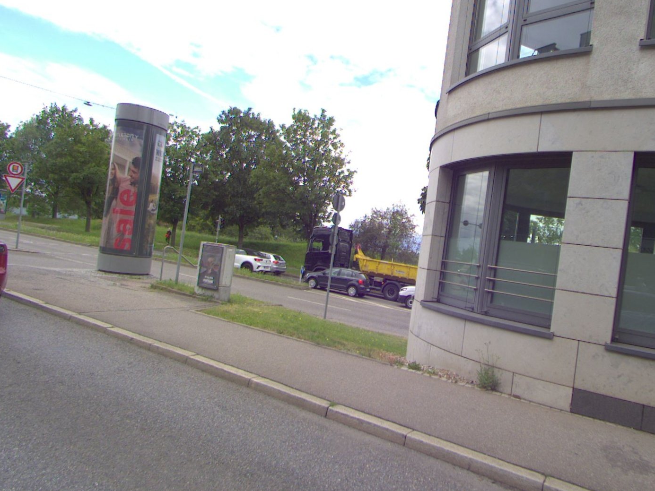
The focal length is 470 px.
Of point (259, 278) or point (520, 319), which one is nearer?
point (520, 319)

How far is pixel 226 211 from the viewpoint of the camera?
40441 millimetres

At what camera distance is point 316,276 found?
1051 inches

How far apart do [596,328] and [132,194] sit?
43.0ft

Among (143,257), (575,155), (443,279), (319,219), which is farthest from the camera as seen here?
(319,219)

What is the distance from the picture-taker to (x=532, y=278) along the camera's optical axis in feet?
17.8

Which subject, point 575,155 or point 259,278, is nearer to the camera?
point 575,155

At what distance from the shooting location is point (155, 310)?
8318mm

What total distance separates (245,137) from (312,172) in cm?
1661

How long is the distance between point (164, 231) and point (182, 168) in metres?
12.4

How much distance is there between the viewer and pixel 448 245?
677 centimetres

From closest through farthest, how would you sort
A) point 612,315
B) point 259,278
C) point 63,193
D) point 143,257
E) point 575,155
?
point 612,315 < point 575,155 < point 143,257 < point 259,278 < point 63,193

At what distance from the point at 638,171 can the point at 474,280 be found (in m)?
2.34

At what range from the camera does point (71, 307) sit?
7862 millimetres

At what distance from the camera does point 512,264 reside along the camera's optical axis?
223 inches

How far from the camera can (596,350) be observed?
15.3 ft

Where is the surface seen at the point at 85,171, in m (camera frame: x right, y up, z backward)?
(-20.97, 6.16, -43.64)

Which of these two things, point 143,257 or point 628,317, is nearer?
point 628,317

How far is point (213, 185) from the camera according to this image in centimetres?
4259

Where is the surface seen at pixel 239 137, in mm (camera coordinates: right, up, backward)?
(-7340, 8790, -40802)

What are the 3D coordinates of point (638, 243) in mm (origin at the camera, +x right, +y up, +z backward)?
(3346, 21, -4697)

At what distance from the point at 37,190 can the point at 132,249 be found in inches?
1974

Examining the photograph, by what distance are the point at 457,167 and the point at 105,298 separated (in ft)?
22.2
